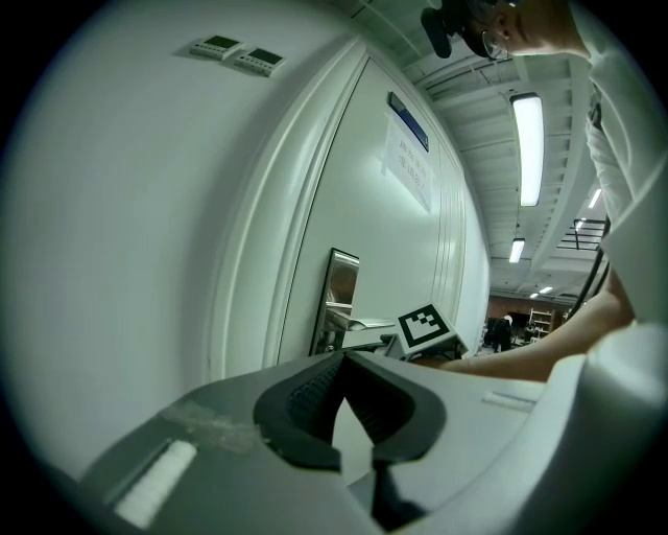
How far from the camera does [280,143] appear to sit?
0.191 metres

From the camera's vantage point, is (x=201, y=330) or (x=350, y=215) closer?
(x=201, y=330)

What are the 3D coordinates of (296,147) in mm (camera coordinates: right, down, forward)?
(-65, -199, 215)

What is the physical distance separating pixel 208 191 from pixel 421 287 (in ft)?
1.944

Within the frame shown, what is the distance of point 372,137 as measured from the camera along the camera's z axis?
0.337m

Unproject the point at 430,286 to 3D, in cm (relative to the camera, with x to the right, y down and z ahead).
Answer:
(35.5, 6.4, 54.7)

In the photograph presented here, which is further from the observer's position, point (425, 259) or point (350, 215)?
point (425, 259)

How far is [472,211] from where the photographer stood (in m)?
1.069

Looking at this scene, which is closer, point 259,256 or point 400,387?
point 400,387

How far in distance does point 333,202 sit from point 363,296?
0.685 ft

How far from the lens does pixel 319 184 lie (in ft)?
0.872

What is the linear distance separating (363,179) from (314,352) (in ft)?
1.245

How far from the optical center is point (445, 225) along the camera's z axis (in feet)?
2.022

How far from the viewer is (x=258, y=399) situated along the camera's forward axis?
0.147 ft

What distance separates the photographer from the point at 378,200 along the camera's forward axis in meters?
0.358

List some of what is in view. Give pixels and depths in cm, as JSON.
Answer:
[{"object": "plate", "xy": [340, 288], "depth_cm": 29.7}]

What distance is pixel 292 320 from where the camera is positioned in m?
0.254

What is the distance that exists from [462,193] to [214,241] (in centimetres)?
126.3
